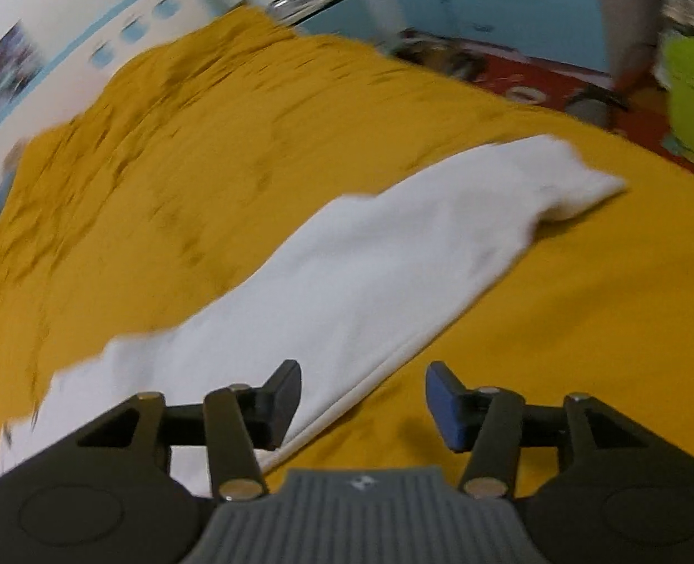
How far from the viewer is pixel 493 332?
0.206m

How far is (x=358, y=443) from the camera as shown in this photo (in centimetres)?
21.0

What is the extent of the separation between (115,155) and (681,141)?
4.946 ft

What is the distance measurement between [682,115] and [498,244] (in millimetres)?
1028

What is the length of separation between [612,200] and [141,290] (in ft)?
1.500

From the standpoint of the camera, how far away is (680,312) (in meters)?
0.155

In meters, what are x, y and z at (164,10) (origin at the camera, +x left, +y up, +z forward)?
(0.785, 1.130, 1.345)

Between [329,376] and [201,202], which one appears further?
[201,202]

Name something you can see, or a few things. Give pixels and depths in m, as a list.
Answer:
- quilt (620, 314): 0.173 m
- long white sleeve (398, 259): 0.261 m

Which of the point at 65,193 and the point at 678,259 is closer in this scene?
the point at 678,259

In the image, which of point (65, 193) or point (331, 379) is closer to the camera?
point (331, 379)

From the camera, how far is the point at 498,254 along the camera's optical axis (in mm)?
230

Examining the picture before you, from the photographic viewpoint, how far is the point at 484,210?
0.245 meters

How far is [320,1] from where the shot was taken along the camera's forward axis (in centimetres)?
131.5

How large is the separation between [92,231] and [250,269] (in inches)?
20.11

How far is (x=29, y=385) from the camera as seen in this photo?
0.462 metres

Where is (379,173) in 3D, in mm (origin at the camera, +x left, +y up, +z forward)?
(-29, 98, 362)

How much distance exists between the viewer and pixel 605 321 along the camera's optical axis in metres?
0.176
